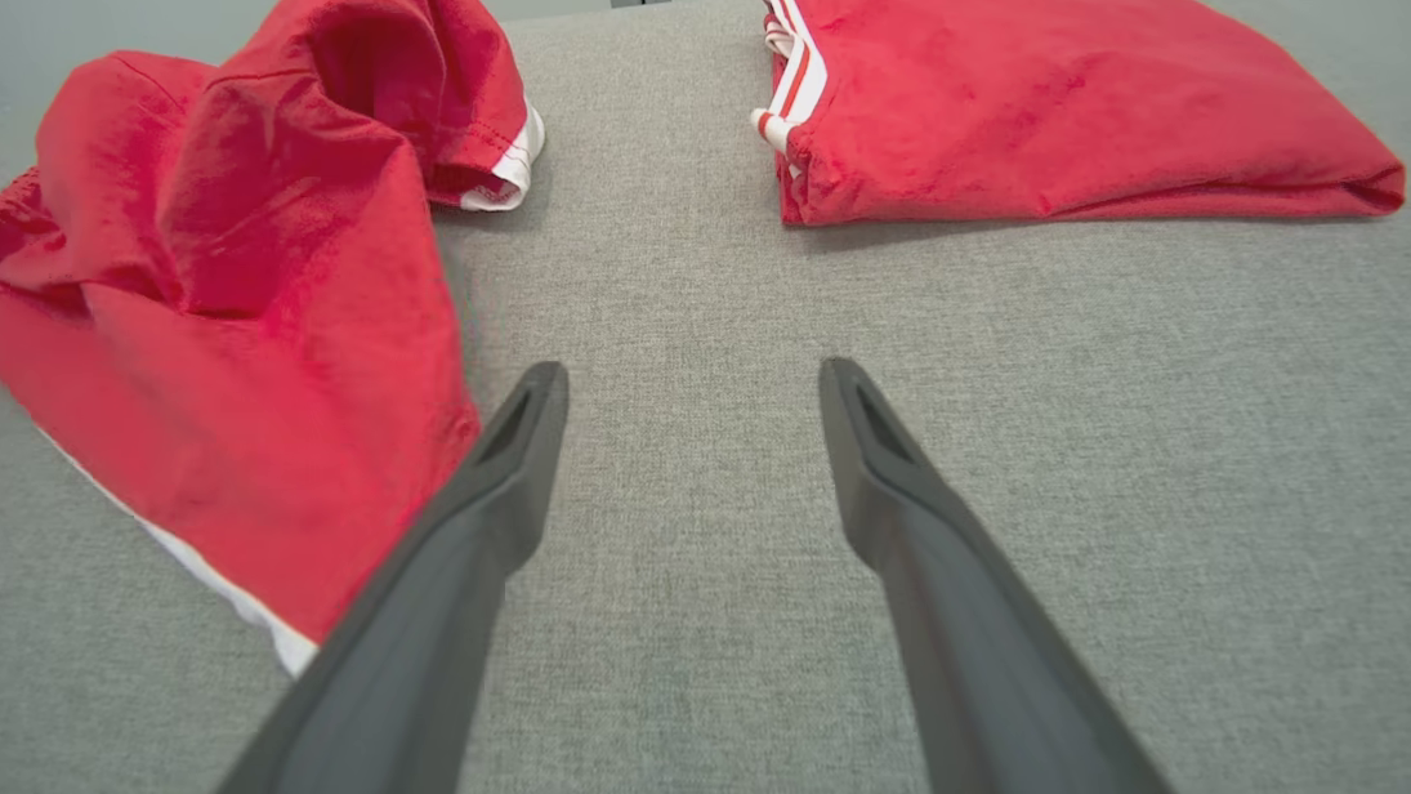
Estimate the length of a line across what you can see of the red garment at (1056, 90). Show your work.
Physical span ~ 20.4 cm
Opposite edges: (773, 95), (1320, 87)
Apparent span = sqrt((1320 - 773)**2 + (95 - 87)**2) = 547 px
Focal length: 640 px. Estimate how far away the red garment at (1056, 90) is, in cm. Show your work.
Depth = focal length * physical span / apparent span = 640 * 20.4 / 547 = 23.9 cm
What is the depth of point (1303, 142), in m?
0.208
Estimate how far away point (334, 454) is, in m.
0.176
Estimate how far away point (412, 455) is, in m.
0.166
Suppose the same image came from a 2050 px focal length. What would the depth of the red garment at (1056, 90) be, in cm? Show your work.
Depth = focal length * physical span / apparent span = 2050 * 20.4 / 547 = 76.5 cm
